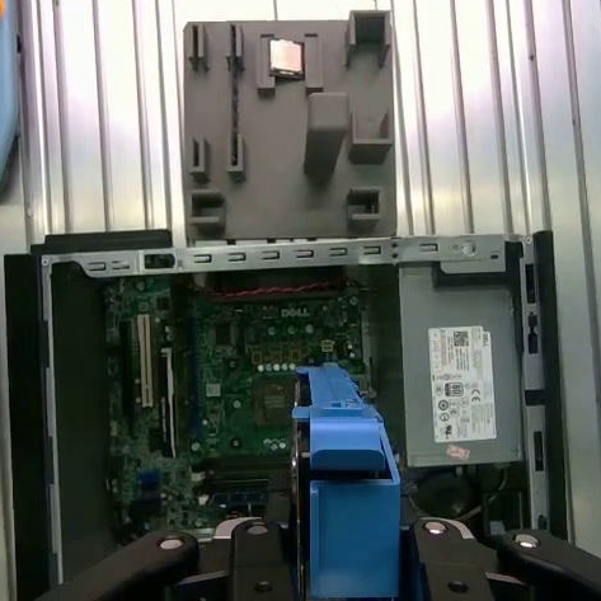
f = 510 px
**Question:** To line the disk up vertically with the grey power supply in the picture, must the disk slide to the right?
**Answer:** yes

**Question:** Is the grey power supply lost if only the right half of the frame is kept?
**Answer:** no

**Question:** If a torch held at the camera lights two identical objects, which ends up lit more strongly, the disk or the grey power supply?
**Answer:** the disk

